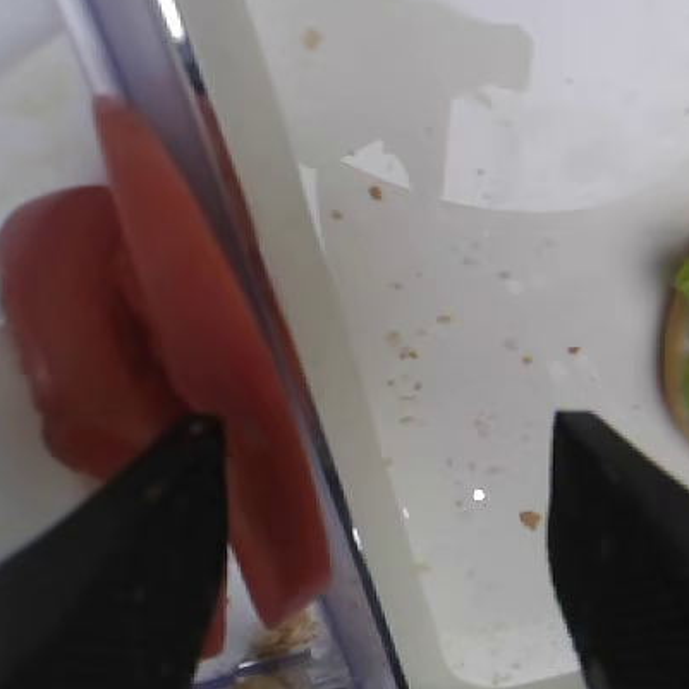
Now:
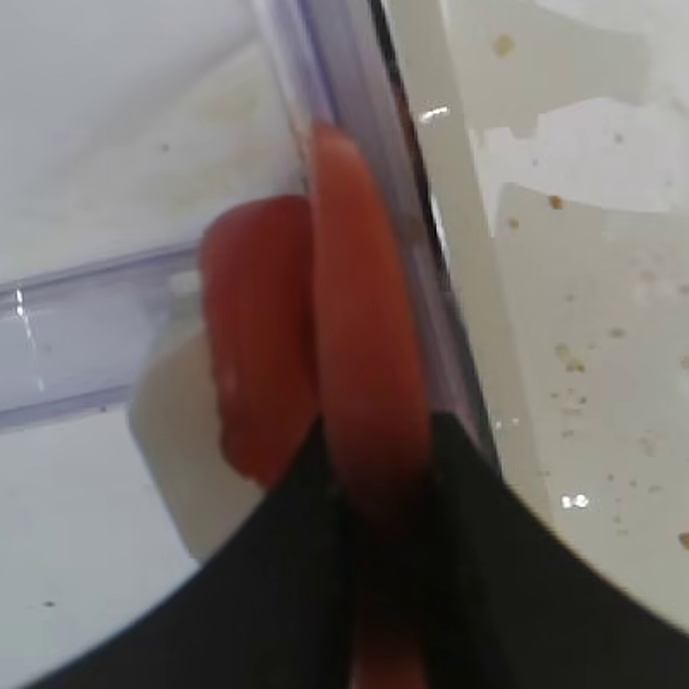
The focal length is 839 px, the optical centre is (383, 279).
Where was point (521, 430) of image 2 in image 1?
[360, 420]
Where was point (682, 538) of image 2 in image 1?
[523, 517]
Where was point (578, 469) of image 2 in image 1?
[418, 456]
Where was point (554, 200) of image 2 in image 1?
[374, 191]
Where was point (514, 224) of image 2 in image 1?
[337, 215]
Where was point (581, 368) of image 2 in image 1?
[413, 355]
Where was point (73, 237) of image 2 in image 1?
out of view
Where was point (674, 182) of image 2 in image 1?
[485, 172]
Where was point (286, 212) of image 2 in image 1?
[90, 202]
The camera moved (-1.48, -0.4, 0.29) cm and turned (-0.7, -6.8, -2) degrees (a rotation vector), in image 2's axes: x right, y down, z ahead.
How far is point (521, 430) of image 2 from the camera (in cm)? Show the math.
Match in image 1: (360, 420)
Lens distortion: small
With the camera's turn undone = (360, 420) rotated by (0.7, 6.8, 2) degrees = (455, 411)
Parallax in x = 455 − 521 = -66 px
Pixels from centre = 455 − 383 = 72 px
Depth = (focal length × move right − pixels from centre × move ahead) ÷ parallax = (839 × (-1.48) − 72 × 0.29) ÷ (-66) = (-1241.72 − 20.88) ÷ (-66) = -1262.6 ÷ (-66) = 19.1 cm
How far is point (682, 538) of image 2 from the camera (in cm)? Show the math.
Match in image 1: (523, 517)
Lens distortion: small
With the camera's turn undone = (523, 517) rotated by (0.7, 6.8, 2) degrees = (619, 519)
Parallax in x = 619 − 682 = -63 px
Pixels from centre = 619 − 383 = 236 px
Depth = (focal length × move right − pixels from centre × move ahead) ÷ parallax = (839 × (-1.48) − 236 × 0.29) ÷ (-63) = (-1241.72 − 68.44) ÷ (-63) = -1310.16 ÷ (-63) = 20.8 cm
